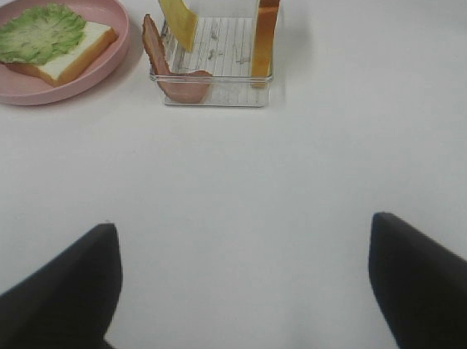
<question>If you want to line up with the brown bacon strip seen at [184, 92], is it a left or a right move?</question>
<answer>left</answer>
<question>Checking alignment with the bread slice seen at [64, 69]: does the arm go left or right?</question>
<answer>left</answer>
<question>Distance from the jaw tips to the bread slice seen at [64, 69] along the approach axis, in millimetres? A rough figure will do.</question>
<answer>approximately 380mm</answer>
